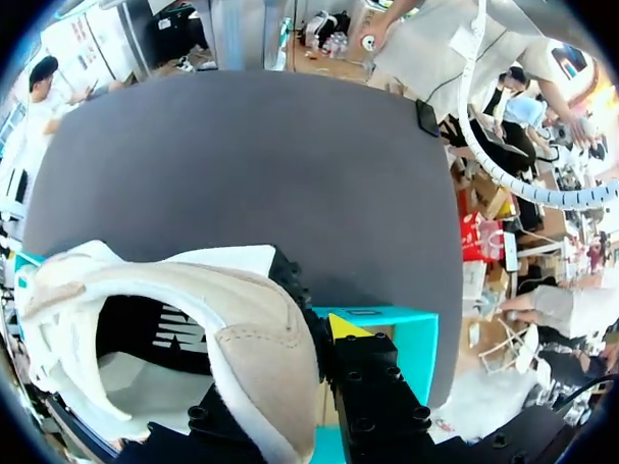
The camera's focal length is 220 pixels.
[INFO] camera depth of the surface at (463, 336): 123.1 centimetres
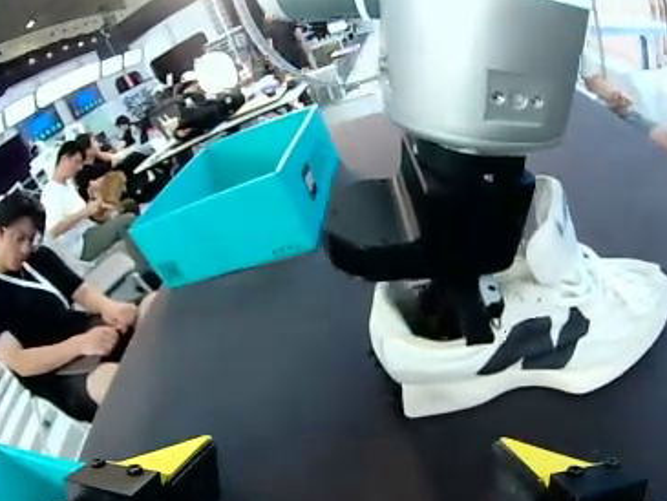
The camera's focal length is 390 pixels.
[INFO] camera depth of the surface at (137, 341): 58.0 centimetres
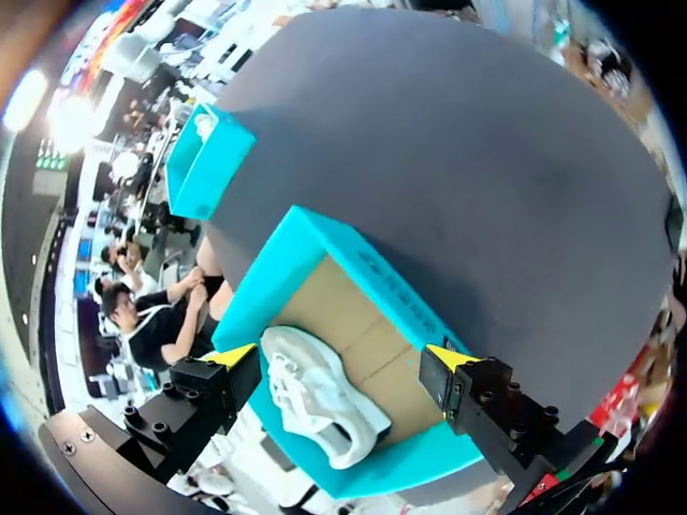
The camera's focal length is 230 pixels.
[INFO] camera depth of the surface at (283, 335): 37.2 centimetres
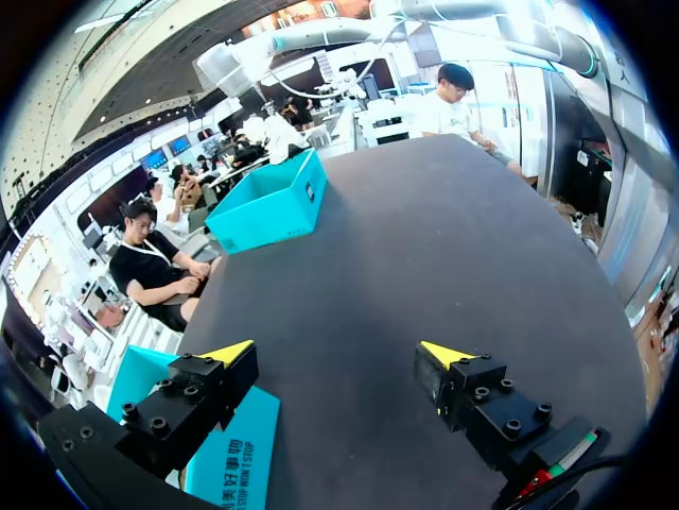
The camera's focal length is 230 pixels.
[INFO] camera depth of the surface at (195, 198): 223.8 centimetres
